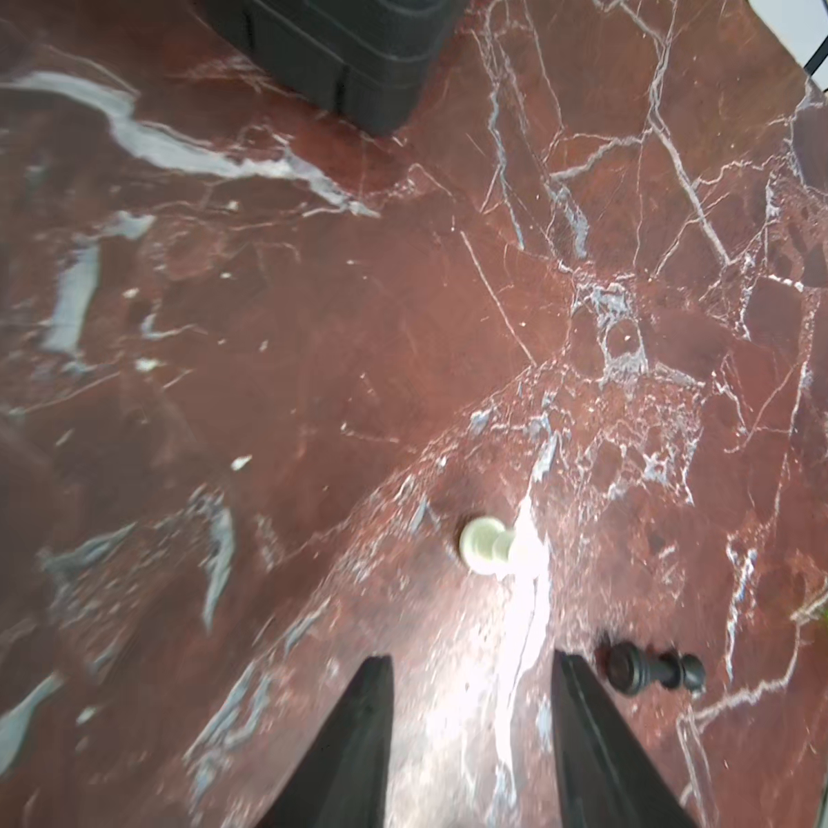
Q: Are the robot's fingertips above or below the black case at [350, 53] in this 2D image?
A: below
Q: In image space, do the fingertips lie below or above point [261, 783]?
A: above
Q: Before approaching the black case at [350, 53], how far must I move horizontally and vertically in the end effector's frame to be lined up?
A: left 0.038 m / up 0.116 m
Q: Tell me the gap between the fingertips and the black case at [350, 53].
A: 0.169 m
